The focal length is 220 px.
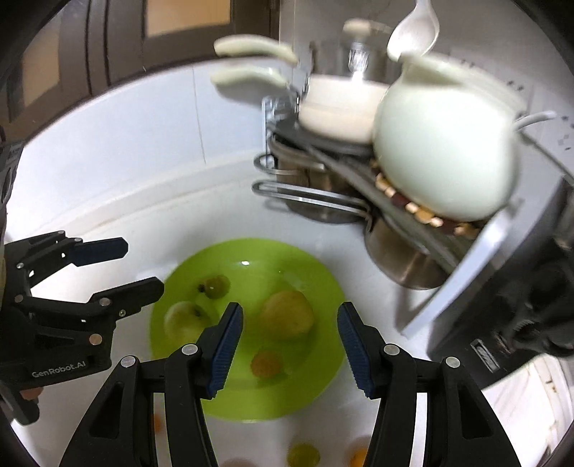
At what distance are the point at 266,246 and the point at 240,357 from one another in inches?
5.62

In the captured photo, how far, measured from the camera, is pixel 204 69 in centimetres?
26.7

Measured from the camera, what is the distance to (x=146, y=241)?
31.2 centimetres

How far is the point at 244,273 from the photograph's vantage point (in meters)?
0.27

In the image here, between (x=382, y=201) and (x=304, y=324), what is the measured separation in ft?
0.44

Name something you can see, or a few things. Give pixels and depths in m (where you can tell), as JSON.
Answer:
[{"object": "small dark-green fruit", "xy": [216, 286], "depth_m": 0.235}, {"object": "green apple", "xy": [185, 322], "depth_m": 0.179}, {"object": "black appliance", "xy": [520, 320]}, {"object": "yellow-green pear-like fruit", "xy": [287, 314], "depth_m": 0.192}, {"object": "small orange fruit", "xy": [266, 364], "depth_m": 0.179}, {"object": "lime-green plate", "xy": [316, 381], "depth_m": 0.175}]

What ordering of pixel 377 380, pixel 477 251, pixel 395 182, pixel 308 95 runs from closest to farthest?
pixel 377 380 < pixel 477 251 < pixel 395 182 < pixel 308 95

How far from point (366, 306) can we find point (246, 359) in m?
0.15

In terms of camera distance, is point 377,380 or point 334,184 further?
point 334,184

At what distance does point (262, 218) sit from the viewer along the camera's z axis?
356 mm

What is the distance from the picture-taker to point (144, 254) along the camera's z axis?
0.29 metres

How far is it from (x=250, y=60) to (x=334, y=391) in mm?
501

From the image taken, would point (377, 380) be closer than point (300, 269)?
Yes

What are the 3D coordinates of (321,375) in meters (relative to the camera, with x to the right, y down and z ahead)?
(0.028, 0.118, 0.179)

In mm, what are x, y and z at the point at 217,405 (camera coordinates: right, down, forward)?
(-66, 142, 155)

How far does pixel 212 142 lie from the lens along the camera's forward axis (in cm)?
37.5

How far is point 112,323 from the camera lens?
0.283ft

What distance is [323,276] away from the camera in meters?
0.26
